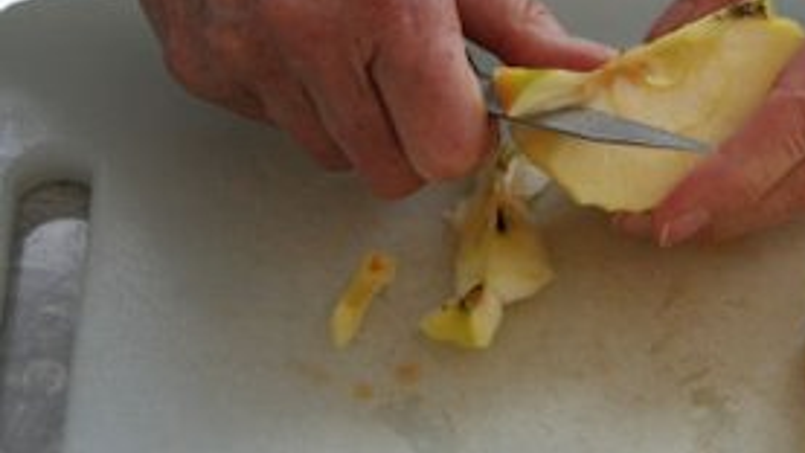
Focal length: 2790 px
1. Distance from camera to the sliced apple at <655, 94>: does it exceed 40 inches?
No
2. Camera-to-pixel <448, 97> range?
24.2 inches
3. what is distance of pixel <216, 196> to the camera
26.0 inches
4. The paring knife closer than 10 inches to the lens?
No
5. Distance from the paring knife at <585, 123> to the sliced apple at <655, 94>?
0.7 inches
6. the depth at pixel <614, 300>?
25.1 inches
